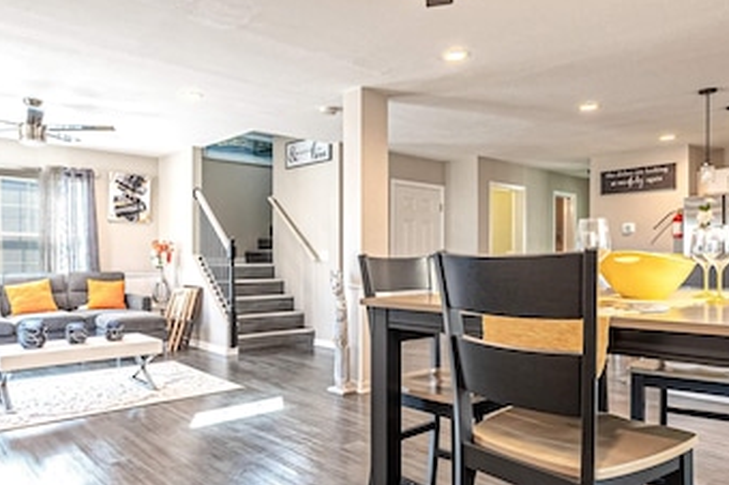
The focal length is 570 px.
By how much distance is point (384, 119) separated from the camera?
4.93 meters

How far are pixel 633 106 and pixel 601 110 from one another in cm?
28

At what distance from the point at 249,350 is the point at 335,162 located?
246 cm

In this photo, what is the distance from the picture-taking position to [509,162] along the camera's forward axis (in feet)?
28.0

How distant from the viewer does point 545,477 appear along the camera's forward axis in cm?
135

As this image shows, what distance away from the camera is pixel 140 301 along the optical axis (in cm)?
682

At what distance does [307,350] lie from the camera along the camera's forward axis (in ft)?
22.2

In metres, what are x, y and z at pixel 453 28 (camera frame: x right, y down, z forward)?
(0.54, -1.28, 3.48)

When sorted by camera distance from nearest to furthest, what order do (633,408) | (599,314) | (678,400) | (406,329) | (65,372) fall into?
(599,314)
(406,329)
(633,408)
(678,400)
(65,372)

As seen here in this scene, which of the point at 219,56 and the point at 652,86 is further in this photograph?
the point at 652,86

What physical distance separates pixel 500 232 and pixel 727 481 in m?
7.21

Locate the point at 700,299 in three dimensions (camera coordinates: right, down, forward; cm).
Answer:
(109, 19, 185)

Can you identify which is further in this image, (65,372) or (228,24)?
(65,372)

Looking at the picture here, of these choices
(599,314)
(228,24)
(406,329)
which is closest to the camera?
(599,314)

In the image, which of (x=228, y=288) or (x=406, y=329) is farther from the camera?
(x=228, y=288)

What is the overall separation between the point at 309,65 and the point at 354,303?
1.99m

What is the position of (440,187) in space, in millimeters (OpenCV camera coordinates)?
(1100, -776, 8254)

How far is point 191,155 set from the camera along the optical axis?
727cm

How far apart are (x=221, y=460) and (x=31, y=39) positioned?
112 inches

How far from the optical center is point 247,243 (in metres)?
9.99

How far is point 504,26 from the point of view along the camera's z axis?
3.44 m

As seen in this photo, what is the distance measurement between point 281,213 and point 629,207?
457 cm

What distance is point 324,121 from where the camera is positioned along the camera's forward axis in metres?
5.83
